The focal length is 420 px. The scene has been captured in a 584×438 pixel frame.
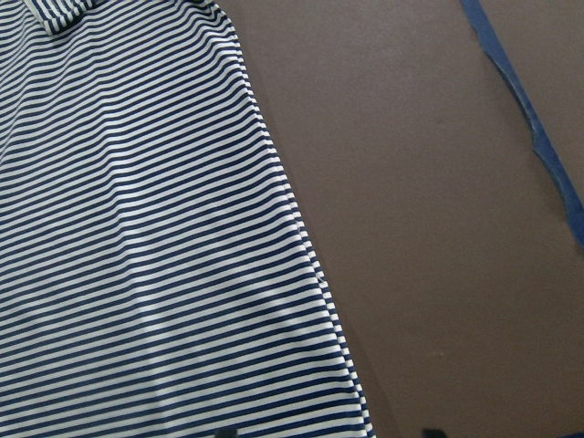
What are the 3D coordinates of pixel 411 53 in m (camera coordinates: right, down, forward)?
(0.071, -0.099, 0.253)

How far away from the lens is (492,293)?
0.716 feet

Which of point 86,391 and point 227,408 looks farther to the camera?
point 86,391

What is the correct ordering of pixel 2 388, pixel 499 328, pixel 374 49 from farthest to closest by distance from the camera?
pixel 2 388 → pixel 374 49 → pixel 499 328

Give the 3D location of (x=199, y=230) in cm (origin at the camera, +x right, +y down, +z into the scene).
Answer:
(-5.9, 0.8, 26.6)

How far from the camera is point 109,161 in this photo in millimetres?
288

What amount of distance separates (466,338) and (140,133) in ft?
0.79

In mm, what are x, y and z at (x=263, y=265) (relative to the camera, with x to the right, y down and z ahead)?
(-18, 29, 249)

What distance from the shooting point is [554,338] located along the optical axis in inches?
8.16

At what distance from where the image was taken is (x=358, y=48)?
0.864ft

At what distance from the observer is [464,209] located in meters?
0.23

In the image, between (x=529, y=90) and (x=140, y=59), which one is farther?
(x=140, y=59)

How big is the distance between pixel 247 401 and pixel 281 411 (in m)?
0.02

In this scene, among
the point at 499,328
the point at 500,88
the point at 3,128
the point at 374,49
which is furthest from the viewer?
the point at 3,128

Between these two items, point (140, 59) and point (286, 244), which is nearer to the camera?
point (286, 244)

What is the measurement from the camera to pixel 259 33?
28.4 centimetres

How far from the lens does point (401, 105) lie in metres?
0.25

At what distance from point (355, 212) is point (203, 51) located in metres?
0.15

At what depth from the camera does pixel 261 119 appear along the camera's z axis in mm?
269

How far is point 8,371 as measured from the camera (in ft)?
0.93

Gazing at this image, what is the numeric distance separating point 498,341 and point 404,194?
0.09 metres

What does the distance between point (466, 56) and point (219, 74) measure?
0.15 metres

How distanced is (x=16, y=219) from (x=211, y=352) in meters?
0.18
